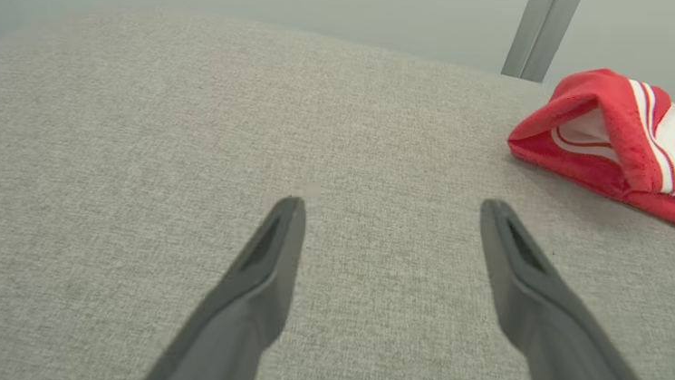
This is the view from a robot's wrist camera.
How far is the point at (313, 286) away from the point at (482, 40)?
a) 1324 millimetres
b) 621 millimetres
b)
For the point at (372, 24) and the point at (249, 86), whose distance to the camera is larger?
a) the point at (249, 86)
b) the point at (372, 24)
b)
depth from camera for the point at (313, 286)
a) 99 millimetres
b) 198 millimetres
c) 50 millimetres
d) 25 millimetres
b)
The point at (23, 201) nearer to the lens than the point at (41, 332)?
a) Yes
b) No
b)
